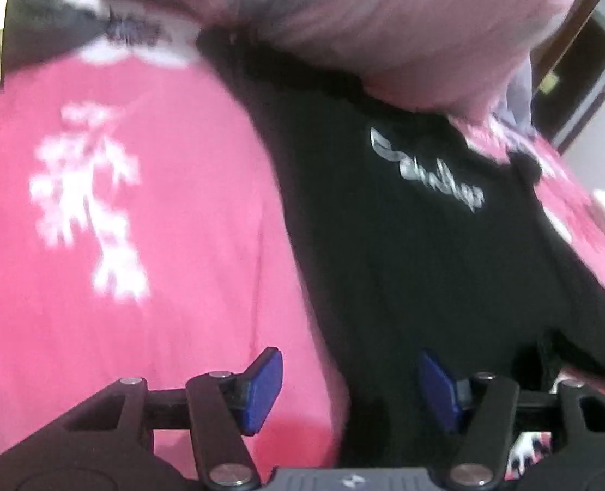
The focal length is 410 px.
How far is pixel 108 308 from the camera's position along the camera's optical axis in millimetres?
170

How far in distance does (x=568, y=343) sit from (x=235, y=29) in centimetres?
57.8

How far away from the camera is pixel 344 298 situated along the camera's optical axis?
0.237 metres

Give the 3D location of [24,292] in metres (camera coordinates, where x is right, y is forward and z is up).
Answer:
(-0.128, 0.154, -0.019)

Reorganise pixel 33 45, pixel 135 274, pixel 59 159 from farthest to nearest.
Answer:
1. pixel 33 45
2. pixel 59 159
3. pixel 135 274

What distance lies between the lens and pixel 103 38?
0.380 m

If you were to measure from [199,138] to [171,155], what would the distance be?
4.0 cm

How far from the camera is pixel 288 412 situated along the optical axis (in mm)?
170

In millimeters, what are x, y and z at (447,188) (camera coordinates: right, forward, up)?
(164, 443, 67)

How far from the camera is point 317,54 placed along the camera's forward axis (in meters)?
0.521

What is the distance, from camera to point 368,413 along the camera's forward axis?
18.0 centimetres

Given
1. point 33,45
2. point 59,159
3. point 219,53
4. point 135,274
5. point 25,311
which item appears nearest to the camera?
point 25,311

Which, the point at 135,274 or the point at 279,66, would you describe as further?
the point at 279,66

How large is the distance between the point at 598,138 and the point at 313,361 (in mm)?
2343

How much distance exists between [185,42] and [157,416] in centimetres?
49.4

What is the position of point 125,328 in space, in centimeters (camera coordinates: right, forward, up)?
(-7.9, 16.7, -3.6)

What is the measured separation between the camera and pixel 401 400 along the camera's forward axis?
0.189 meters

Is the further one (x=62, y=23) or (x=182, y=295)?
(x=62, y=23)

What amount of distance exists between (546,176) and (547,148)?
397mm

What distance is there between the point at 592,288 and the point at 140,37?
63.4 centimetres

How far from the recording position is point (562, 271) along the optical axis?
405 millimetres

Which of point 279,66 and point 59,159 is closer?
point 59,159

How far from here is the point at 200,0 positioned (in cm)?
50.3
